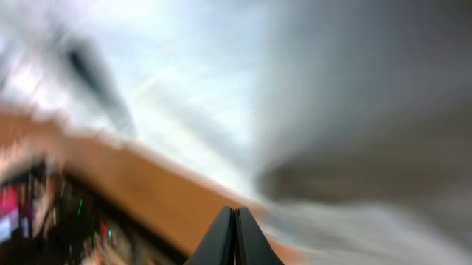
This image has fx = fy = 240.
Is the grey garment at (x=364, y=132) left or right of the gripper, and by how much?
Right 1.6 inches

